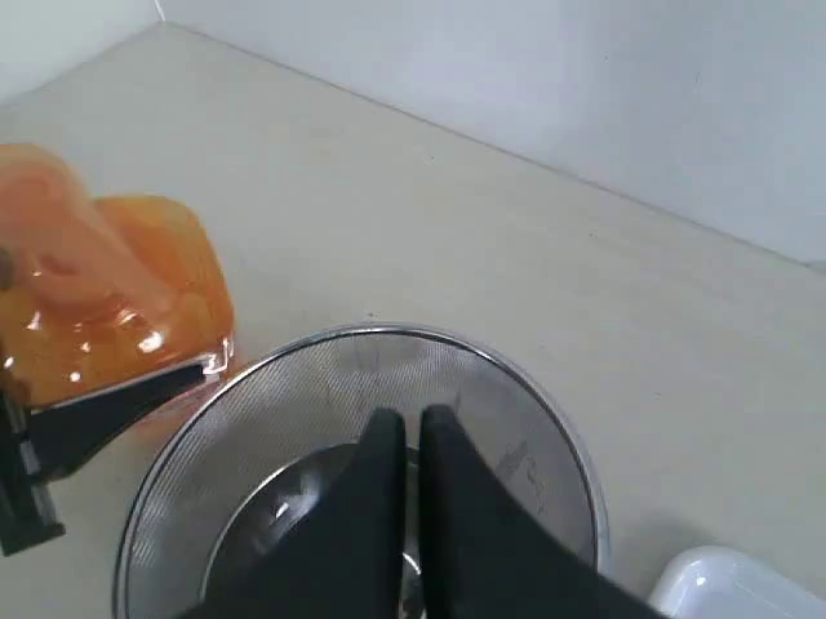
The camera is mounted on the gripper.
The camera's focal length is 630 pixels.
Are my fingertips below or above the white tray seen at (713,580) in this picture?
above
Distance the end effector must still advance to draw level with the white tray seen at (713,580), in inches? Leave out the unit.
6.6
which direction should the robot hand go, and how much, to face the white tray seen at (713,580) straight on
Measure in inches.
6.5 right; 7.9 down
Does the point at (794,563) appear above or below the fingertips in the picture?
below
